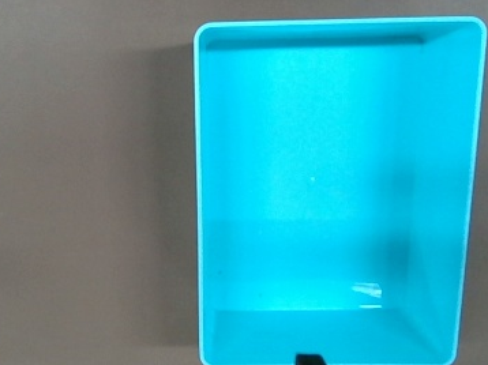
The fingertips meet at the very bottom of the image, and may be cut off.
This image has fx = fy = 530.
To face the bin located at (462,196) head-on, the hand should translate 25.7 cm right and 0.4 cm up.
To be level with the bin, the gripper must still advance 28.7 cm.
